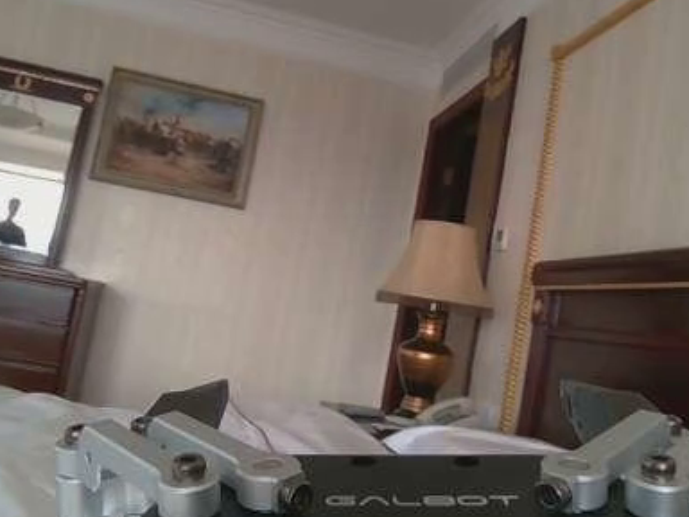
Does the spot at (304, 162) appear deeper in the image than the spot at (300, 437)? Format: JSON
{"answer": true}
Find the distance between the spot at (151, 63) and the camera. Use metres. Round it. Format: JSON
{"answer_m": 3.7}
Which one is less deep in the scene, the spot at (609, 148) or the spot at (209, 122)? Format: JSON
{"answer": "spot at (609, 148)"}
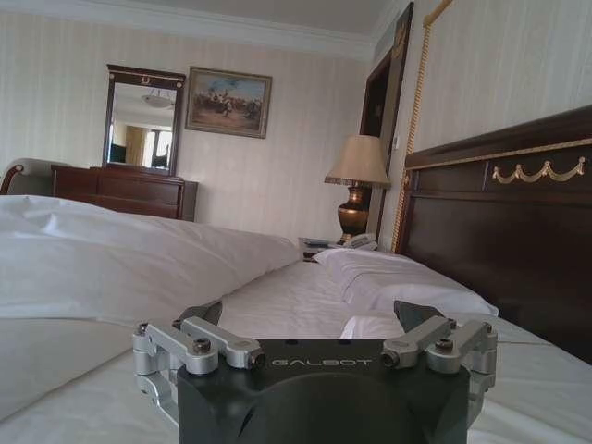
Does the spot at (77, 118) appear deeper in the image than the spot at (560, 311)? Format: JSON
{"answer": true}
Find the distance between the spot at (215, 103) and the camera. Use metres. Round it. Format: JSON
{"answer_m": 3.6}
Which one is less deep in the scene, the spot at (455, 80) or the spot at (194, 77)? Format: JSON
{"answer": "spot at (455, 80)"}
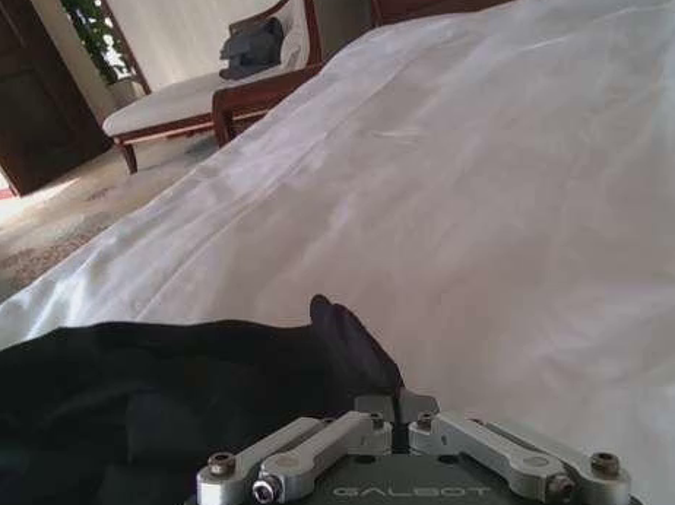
Does the spot at (53, 102) appear deeper in the image than the spot at (197, 117)? Format: JSON
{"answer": true}
Find the distance between the spot at (12, 82) and the camera. Use metres. Round it. Format: JSON
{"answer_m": 4.4}
Which one is less deep in the scene, the spot at (24, 304) or the spot at (202, 51)? Format: JSON
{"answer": "spot at (24, 304)"}
